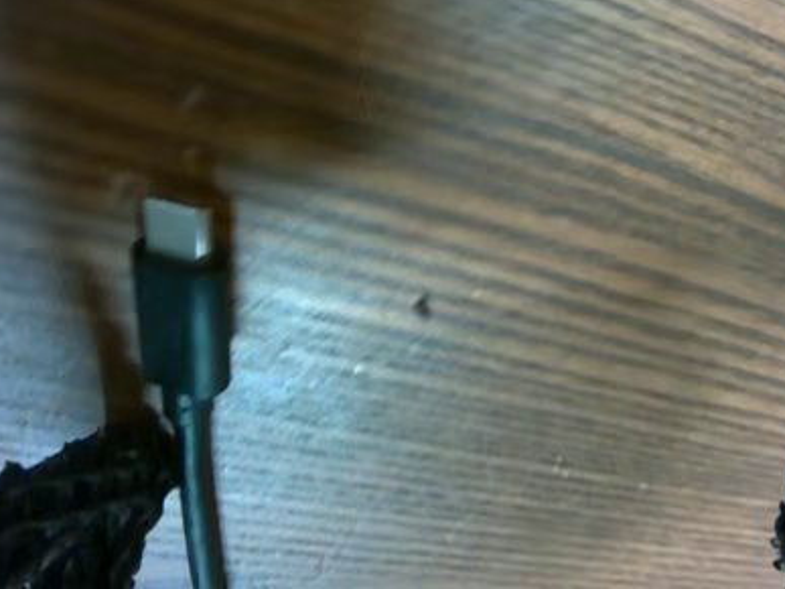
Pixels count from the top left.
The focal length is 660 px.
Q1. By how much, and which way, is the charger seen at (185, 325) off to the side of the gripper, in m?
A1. The sideways correction needed to align the end effector with the charger seen at (185, 325) is 0.039m to the left.

